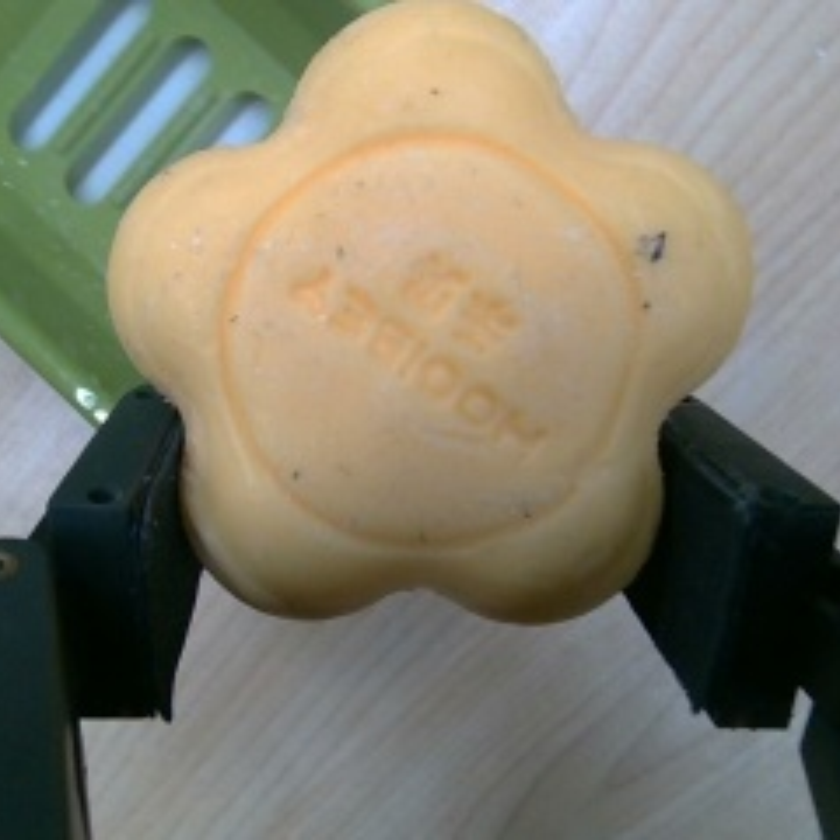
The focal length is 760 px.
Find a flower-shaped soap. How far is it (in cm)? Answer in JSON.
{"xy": [432, 285], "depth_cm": 5.7}
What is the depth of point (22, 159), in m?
0.156
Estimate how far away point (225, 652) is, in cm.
17.9
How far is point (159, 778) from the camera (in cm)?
18.4
